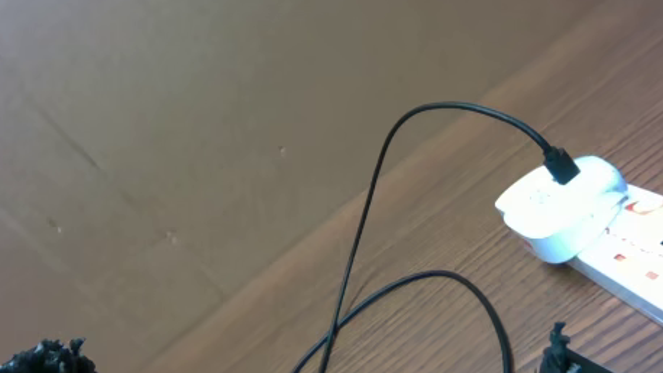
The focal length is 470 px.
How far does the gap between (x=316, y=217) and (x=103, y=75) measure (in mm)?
322

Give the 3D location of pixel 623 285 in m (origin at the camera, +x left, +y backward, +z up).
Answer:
(-0.157, -0.258, -0.054)

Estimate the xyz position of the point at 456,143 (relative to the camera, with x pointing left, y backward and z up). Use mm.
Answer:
(-149, -571, 51)

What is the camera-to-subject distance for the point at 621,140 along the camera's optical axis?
0.388 meters

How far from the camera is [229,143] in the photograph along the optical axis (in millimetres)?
600

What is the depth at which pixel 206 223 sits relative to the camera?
0.625 meters

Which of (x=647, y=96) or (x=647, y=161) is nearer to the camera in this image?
(x=647, y=161)

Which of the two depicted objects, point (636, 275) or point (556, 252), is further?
point (556, 252)

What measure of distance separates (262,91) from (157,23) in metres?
0.146

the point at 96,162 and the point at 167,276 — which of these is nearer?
the point at 96,162

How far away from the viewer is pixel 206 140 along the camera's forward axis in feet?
1.954

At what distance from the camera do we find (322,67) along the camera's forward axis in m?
0.591

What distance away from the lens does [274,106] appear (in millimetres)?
596

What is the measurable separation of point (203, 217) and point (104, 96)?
7.65 inches

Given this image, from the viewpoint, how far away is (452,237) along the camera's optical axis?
1.422 feet

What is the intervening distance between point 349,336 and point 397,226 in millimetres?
142

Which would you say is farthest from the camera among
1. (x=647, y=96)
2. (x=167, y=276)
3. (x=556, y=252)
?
(x=167, y=276)

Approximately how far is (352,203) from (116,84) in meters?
0.331

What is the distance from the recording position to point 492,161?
487 millimetres

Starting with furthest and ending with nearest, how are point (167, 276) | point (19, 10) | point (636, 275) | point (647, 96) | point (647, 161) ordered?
point (167, 276) → point (19, 10) → point (647, 96) → point (647, 161) → point (636, 275)

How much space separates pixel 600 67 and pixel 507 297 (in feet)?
0.973

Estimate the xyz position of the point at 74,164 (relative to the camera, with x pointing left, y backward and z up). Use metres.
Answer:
(0.325, -0.579, 0.028)

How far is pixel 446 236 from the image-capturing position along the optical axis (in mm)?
438
